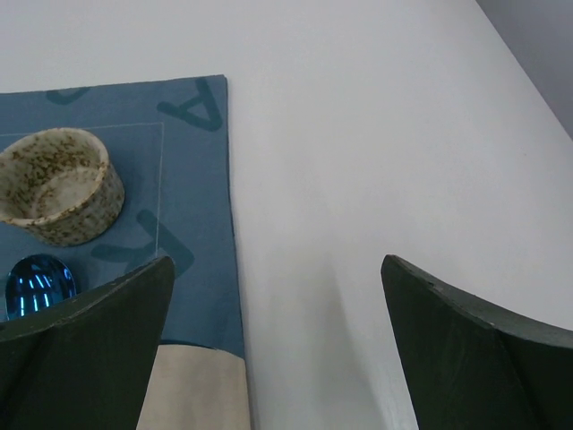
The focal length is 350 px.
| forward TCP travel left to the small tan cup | 86 millimetres |
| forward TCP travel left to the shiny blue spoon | 14 millimetres |
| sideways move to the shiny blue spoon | 129 millimetres to the left |
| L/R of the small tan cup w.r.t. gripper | left |
